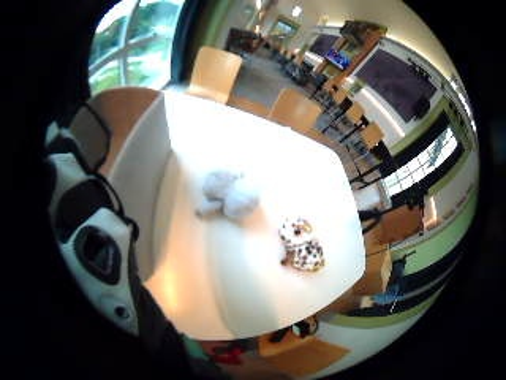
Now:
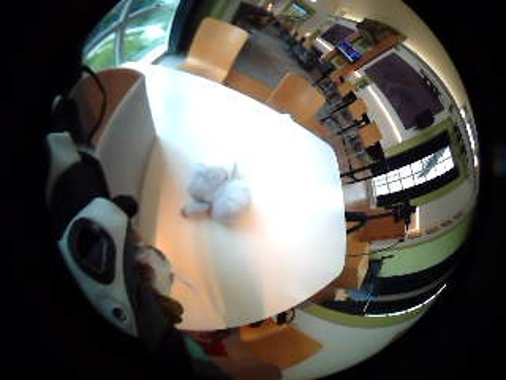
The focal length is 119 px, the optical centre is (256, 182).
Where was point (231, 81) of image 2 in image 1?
[232, 103]
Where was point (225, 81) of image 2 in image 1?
[227, 103]
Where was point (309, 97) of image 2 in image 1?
[305, 109]
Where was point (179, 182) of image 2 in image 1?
[193, 187]
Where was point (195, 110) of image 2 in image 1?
[204, 127]
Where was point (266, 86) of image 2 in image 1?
[265, 106]
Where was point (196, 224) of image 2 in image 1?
[209, 223]
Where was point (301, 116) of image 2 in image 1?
[300, 127]
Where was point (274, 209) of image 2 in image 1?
[283, 210]
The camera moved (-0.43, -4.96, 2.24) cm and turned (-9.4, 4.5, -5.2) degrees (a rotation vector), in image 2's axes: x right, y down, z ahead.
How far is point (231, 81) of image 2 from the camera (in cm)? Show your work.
Match in image 1: (232, 103)
Lens distortion: too large to triangulate
Estimated depth: about 129.3 cm
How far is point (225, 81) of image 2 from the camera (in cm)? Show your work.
Match in image 1: (227, 103)
Lens distortion: too large to triangulate
Estimated depth: about 124.2 cm
